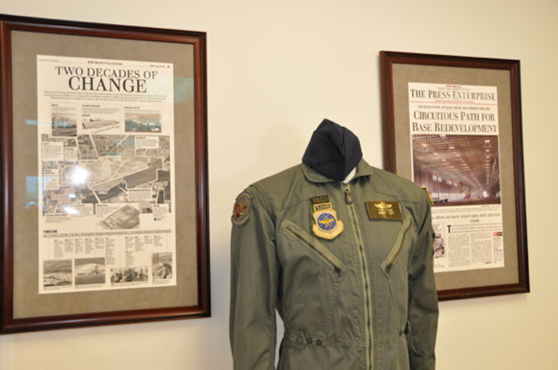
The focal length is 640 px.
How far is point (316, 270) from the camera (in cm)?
138.5
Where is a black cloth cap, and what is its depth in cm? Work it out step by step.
Pixel: (332, 150)
Edge pixels: (322, 121), (342, 179)
Size in the image = √((342 − 322)² + (179 − 121)²) = 61 px
Physical size ≈ 14.2 cm
Depth = focal length × physical size ÷ size in the image = 640 × 14.2 ÷ 61 = 149.0 cm
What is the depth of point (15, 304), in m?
1.52
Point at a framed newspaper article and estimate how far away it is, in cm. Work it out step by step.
Pixel: (462, 163)
Edge pixels: (433, 56), (495, 294)
Size in the image = √((495 − 433)² + (294 − 56)²) = 246 px
Physical size ≈ 71.9 cm
Depth = focal length × physical size ÷ size in the image = 640 × 71.9 ÷ 246 = 187.1 cm
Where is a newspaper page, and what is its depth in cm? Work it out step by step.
Pixel: (105, 174)
Edge pixels: (103, 60), (107, 289)
Size in the image = √((107 − 103)² + (289 − 60)²) = 229 px
Physical size ≈ 57.2 cm
Depth = focal length × physical size ÷ size in the image = 640 × 57.2 ÷ 229 = 159.9 cm
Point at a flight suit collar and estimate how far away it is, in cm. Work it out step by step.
Pixel: (322, 178)
Edge pixels: (304, 175), (372, 169)
Size in the image = √((372 − 304)² + (175 − 169)²) = 68 px
Physical size ≈ 16.0 cm
Depth = focal length × physical size ÷ size in the image = 640 × 16.0 ÷ 68 = 150.6 cm
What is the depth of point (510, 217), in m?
1.90
